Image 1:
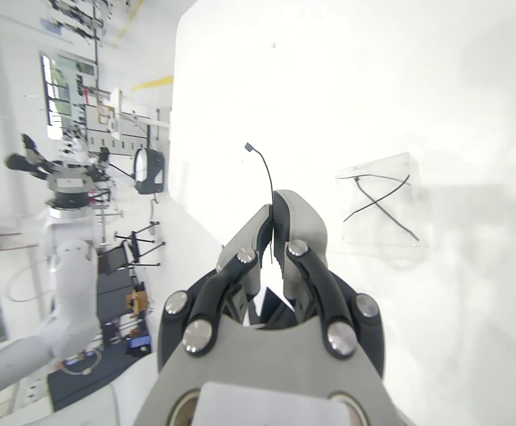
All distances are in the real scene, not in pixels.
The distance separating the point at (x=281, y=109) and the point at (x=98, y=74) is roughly 249 inches.
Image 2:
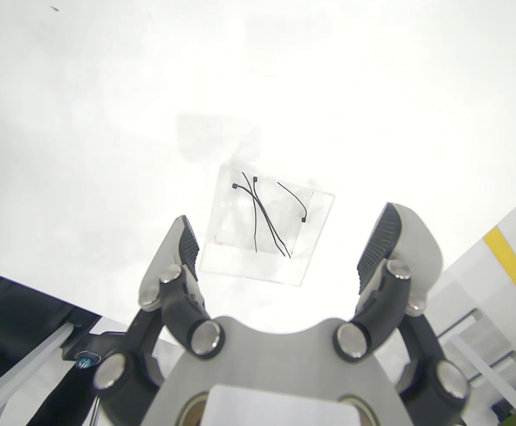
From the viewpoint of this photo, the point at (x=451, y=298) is 44 inches away.
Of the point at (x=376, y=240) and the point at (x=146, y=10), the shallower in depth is the point at (x=376, y=240).
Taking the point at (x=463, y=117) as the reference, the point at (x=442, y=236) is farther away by 2 inches.
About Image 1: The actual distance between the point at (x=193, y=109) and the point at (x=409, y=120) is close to 22 inches.
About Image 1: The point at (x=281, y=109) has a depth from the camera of 12 inches.
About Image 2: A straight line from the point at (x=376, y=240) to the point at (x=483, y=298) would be 73 inches long.
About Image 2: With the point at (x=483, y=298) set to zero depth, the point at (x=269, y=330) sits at -34 inches.
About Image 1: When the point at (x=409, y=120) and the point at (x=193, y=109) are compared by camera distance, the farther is the point at (x=193, y=109).
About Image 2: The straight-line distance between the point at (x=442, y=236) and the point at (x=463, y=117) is 5 inches.
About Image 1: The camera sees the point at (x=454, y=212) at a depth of 6 inches.
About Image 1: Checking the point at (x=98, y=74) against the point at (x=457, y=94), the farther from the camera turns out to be the point at (x=98, y=74).
